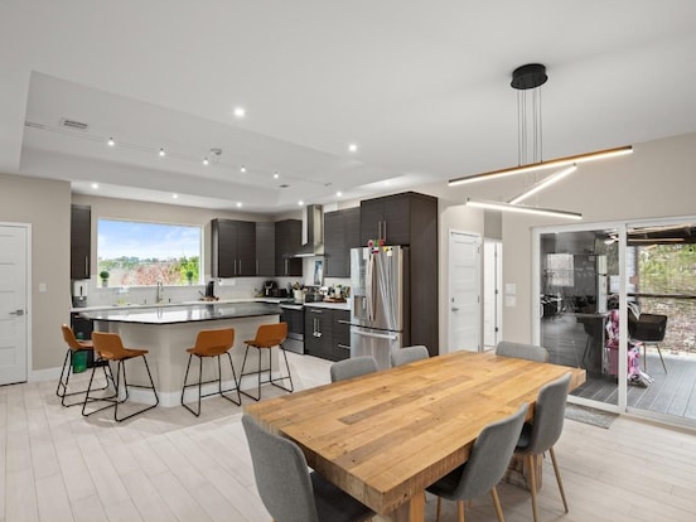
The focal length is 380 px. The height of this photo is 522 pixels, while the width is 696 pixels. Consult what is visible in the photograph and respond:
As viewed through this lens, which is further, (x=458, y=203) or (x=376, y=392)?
(x=458, y=203)

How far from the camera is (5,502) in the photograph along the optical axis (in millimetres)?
2450

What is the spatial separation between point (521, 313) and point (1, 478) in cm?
501

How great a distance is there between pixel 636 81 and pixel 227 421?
430 centimetres

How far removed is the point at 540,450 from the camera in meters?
2.15

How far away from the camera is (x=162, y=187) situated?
227 inches

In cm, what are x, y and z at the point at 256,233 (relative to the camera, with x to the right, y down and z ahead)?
(-188, -56, 793)

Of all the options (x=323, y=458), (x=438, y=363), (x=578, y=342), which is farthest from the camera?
(x=578, y=342)

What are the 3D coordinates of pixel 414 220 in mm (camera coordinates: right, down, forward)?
(872, -539, 5053)

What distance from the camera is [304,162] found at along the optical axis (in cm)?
520

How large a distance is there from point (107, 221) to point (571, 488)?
7.18 meters

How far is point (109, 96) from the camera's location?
3.15 m

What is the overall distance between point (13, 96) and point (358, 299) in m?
4.02

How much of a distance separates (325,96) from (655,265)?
11.9 ft

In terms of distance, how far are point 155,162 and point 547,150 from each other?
4.77m

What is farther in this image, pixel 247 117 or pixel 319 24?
pixel 247 117

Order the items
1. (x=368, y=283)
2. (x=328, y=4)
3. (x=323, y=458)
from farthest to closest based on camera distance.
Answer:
(x=368, y=283) > (x=328, y=4) > (x=323, y=458)

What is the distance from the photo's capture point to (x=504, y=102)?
9.56ft

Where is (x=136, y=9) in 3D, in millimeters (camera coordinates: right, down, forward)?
(-1030, -1227, 1886)

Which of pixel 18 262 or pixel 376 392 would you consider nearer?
pixel 376 392

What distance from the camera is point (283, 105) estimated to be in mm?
2993

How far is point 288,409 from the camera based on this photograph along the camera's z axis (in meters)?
1.97

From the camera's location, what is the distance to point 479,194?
206 inches
